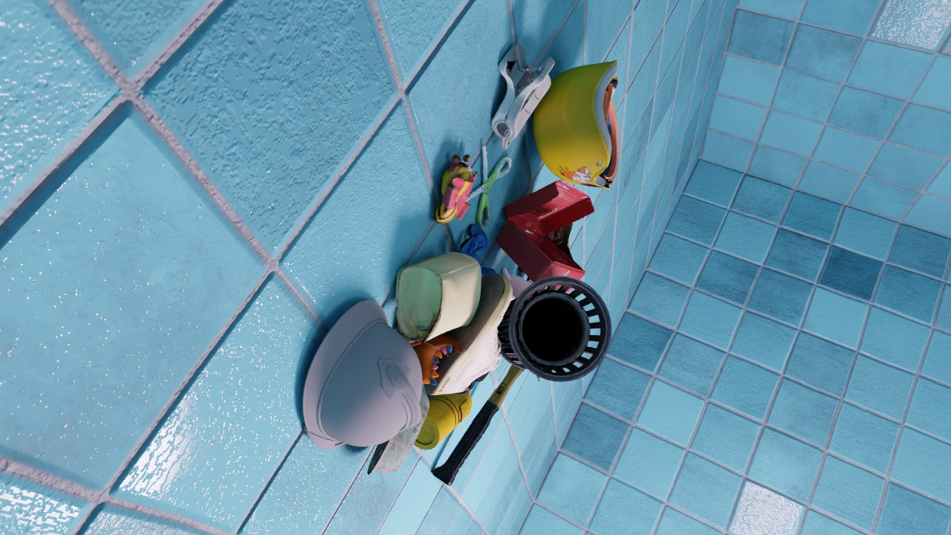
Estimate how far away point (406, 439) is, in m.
1.01
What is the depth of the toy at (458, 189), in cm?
95.6
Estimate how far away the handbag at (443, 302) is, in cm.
96.9
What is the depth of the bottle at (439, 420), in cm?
124.0
